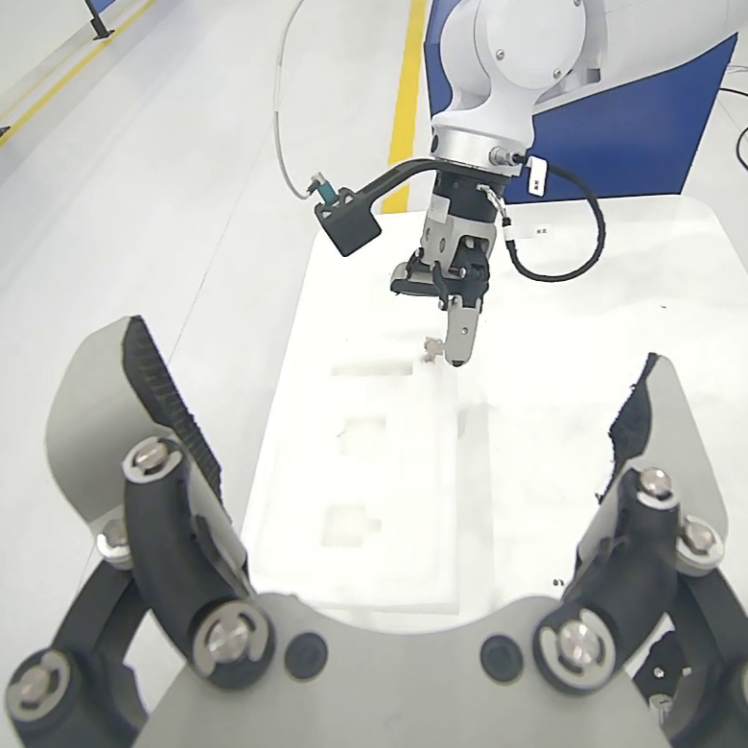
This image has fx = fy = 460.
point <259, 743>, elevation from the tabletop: 399 mm
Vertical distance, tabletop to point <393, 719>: 396 mm
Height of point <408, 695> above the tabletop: 395 mm
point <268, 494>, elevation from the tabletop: 38 mm
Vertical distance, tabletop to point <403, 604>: 38 mm
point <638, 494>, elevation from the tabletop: 374 mm
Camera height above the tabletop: 461 mm
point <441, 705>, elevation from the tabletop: 395 mm
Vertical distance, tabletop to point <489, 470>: 0 mm
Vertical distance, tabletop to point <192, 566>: 390 mm
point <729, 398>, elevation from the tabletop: 0 mm
